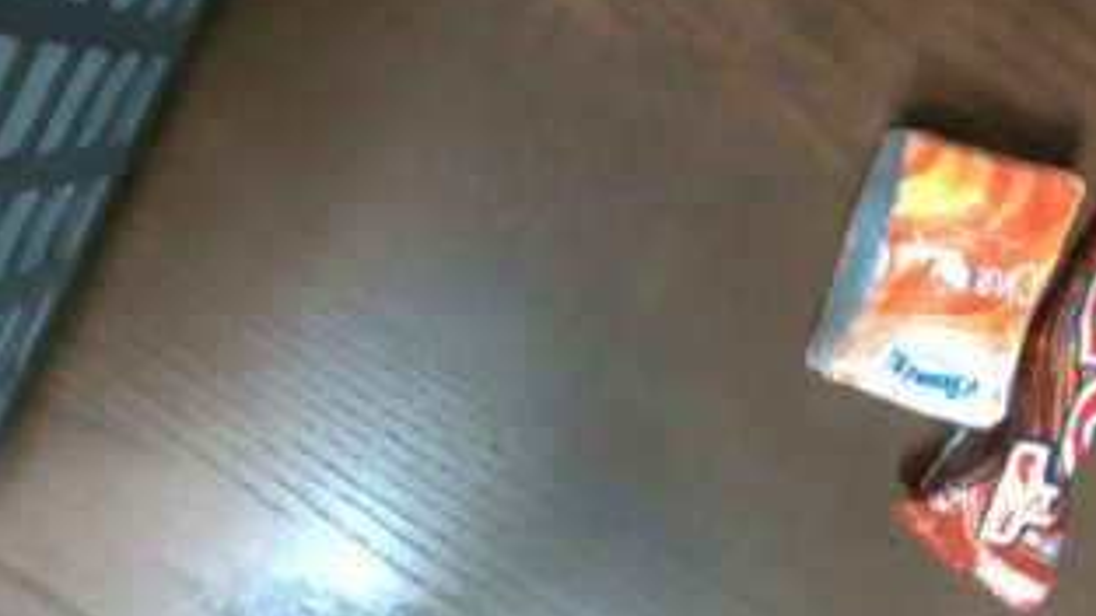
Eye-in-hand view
Input: With the gripper opened to 0.1 m, will the orange packet at (961, 218) fit between the fingers? Reply YES or NO.
Output: YES
Input: How far from the camera would you say the orange packet at (961, 218) is?
Output: About 0.308 m
